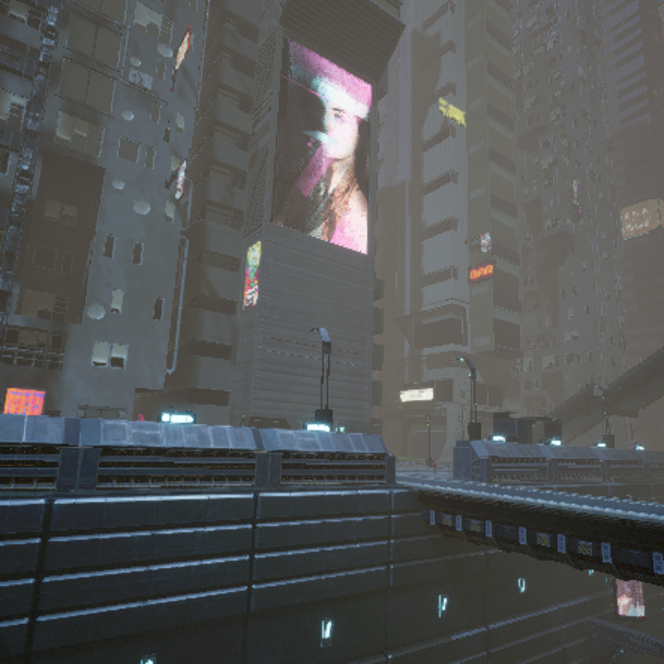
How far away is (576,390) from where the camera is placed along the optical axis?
61.7 meters

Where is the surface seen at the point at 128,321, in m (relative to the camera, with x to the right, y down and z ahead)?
(-11.26, -0.53, 26.26)

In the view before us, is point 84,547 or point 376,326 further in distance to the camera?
point 376,326

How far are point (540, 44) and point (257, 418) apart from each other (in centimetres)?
7721

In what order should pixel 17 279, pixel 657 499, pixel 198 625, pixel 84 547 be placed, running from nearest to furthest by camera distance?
1. pixel 84 547
2. pixel 198 625
3. pixel 17 279
4. pixel 657 499

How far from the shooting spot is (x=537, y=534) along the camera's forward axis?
51.7 feet

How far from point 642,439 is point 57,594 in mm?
88217

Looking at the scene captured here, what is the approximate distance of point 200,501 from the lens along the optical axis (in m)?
14.5

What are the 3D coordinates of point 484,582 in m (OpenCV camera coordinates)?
(6.97, 11.49, 21.75)

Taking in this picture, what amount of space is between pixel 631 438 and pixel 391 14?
57502 millimetres

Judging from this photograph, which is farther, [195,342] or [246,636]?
[195,342]

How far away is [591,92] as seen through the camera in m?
73.8

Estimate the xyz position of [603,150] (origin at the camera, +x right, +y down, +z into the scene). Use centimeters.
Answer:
(3912, -2606, 7080)

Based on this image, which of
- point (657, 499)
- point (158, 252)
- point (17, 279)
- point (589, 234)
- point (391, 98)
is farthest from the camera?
point (391, 98)

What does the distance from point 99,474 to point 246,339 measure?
17.2 meters

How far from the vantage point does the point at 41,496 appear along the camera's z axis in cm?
1248

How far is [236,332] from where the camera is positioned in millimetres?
31682

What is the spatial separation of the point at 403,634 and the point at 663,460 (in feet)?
90.4

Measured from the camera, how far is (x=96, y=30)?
27.9m

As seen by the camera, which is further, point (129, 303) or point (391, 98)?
point (391, 98)

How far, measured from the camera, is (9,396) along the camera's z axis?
22474 millimetres

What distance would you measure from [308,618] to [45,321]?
1873cm

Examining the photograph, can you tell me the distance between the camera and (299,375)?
30.5 metres
